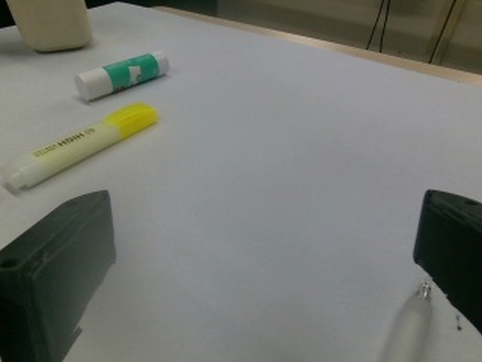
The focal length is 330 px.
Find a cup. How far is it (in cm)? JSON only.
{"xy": [51, 23], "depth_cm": 38.5}
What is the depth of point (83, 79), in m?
0.30
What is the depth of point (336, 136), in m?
0.27
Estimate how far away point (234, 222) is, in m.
0.20
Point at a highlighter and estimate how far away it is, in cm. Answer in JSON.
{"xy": [77, 144], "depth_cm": 23.4}
